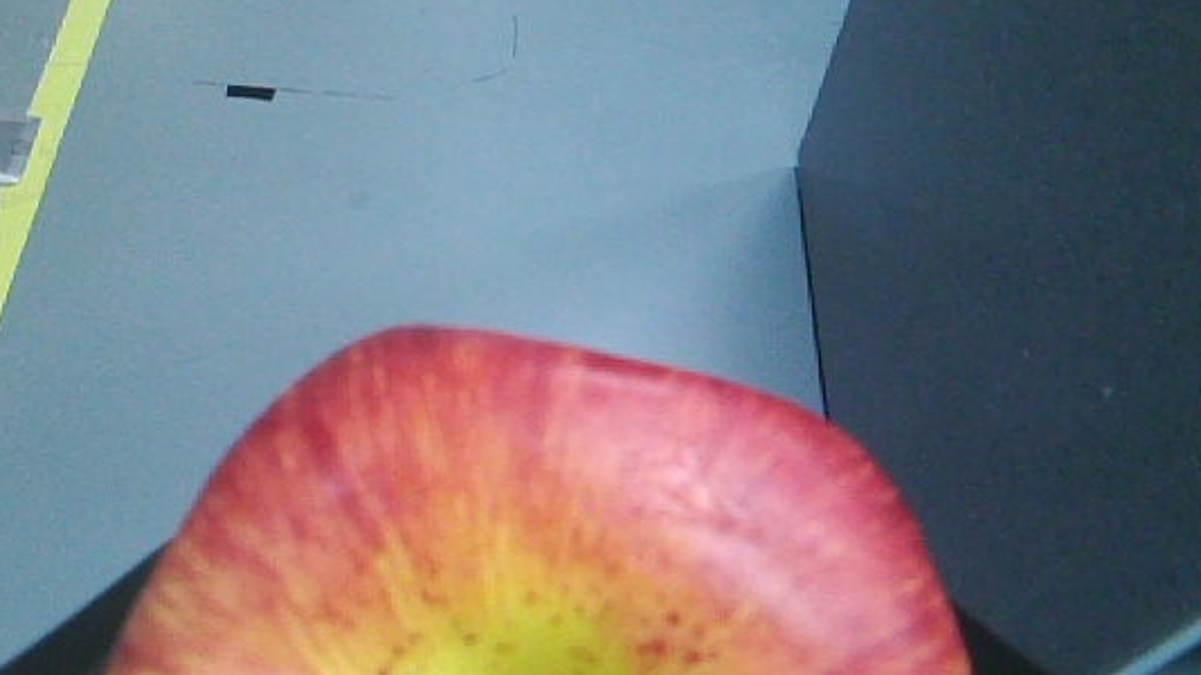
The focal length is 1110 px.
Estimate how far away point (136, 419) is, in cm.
121.0
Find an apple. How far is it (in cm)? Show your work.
Pixel: (556, 628)
Endpoints: (129, 621), (954, 621)
Size in pixels = 954 - 129 = 825 px
Actual size ≈ 6.6 cm
Distance from the camera = focal length * actual size / size in pixels = 1110 * 6.6 / 825 = 8.9 cm
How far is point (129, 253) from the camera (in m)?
1.335
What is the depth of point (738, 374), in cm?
126.2
